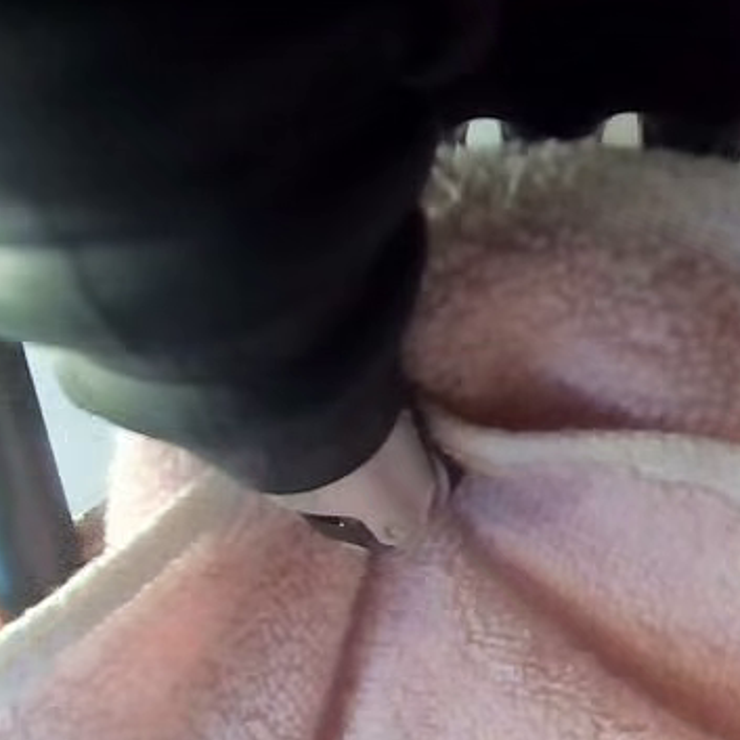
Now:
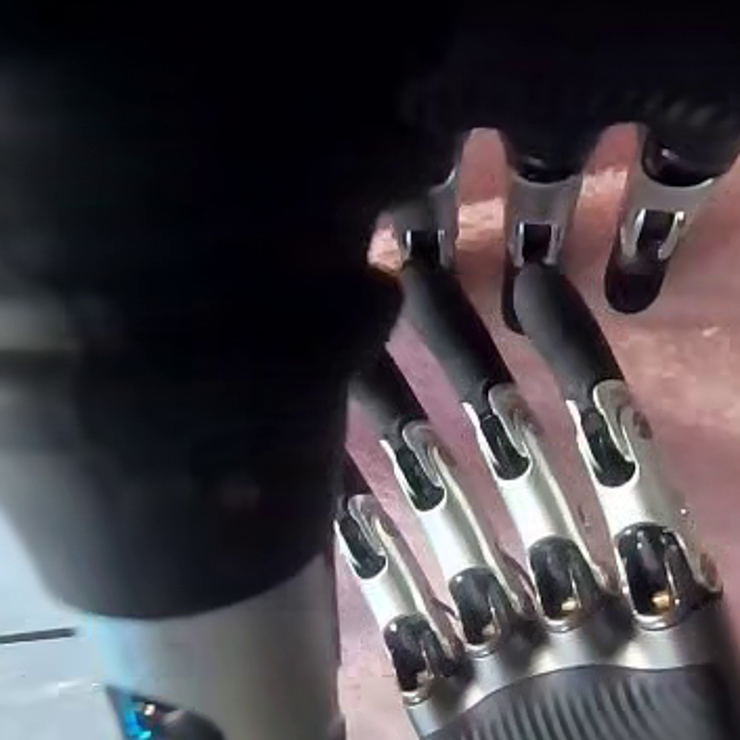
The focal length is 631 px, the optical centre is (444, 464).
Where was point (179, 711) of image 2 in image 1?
moved
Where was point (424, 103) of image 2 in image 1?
on the gripper
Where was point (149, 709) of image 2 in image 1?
on the gripper
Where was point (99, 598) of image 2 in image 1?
on the gripper
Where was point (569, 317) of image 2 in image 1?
moved
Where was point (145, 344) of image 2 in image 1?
on the gripper
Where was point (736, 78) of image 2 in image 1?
on the gripper
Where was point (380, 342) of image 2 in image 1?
on the gripper
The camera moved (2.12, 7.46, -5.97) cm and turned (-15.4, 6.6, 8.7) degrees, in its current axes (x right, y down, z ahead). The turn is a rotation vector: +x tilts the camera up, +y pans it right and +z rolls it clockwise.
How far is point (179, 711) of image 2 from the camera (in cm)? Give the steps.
In image 1: it moved, so can't triangulate
Depth by eye ≈ 6.7 cm
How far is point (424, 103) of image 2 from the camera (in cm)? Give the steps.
In image 1: it moves with the camera, so can't triangulate
Depth by eye ≈ 5.0 cm
